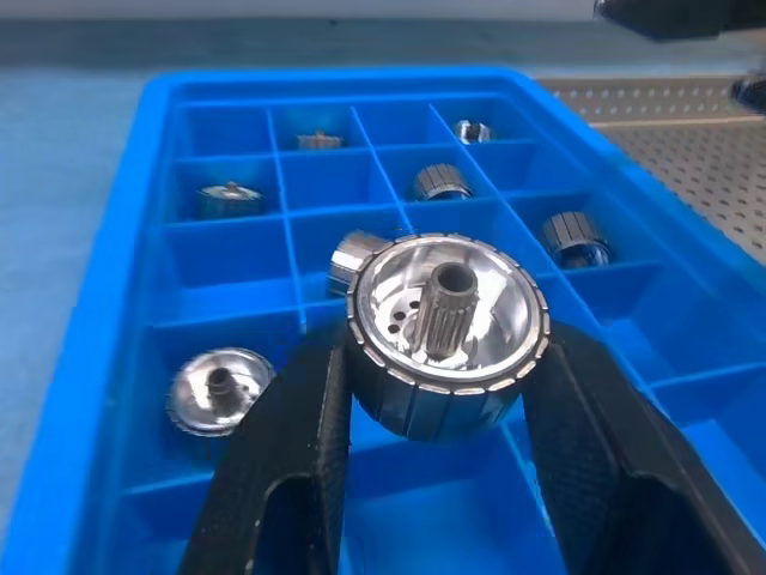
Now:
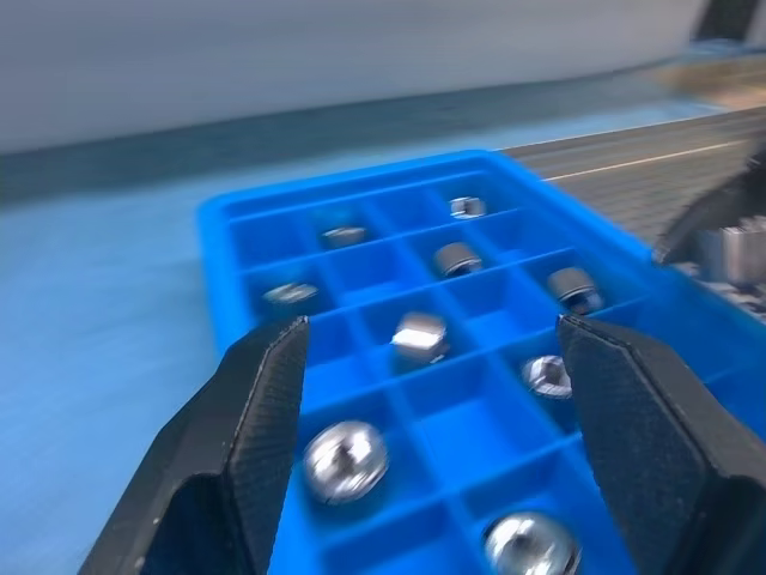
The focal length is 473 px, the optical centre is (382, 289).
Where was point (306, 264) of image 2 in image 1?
[260, 164]
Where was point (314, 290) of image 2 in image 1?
[260, 194]
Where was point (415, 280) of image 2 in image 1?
[384, 199]
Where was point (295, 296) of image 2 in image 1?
[233, 195]
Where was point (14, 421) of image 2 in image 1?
out of view
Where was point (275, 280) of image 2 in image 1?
[219, 178]
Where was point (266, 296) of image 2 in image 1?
[202, 191]
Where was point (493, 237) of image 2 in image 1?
[496, 170]
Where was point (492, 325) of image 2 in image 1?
hidden
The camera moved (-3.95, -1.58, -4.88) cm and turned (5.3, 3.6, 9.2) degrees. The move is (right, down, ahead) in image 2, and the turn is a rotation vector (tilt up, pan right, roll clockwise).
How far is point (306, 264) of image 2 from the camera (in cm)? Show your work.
Same point in image 1: (260, 164)
Lens distortion: small
Corrected for the turn = (260, 164) rotated by (-5.3, -3.6, -9.2) degrees = (215, 231)
Parallax in x = 215 − 306 = -91 px
Pixels from centre = 215 − 382 = -167 px
Depth = (focal length × move right − pixels from centre × move ahead) ÷ parallax = (473 × (-3.95) − (-167) × (-4.88)) ÷ (-91) = (-1868.35 − 814.96) ÷ (-91) = -2683.31 ÷ (-91) = 29.5 cm
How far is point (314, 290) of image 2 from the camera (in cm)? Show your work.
Same point in image 1: (260, 194)
Lens distortion: small
Corrected for the turn = (260, 194) rotated by (-5.3, -3.6, -9.2) degrees = (219, 260)
Parallax in x = 219 − 314 = -95 px
Pixels from centre = 219 − 382 = -163 px
Depth = (focal length × move right − pixels from centre × move ahead) ÷ parallax = (473 × (-3.95) − (-163) × (-4.88)) ÷ (-95) = (-1868.35 − 795.44) ÷ (-95) = -2663.79 ÷ (-95) = 28.0 cm
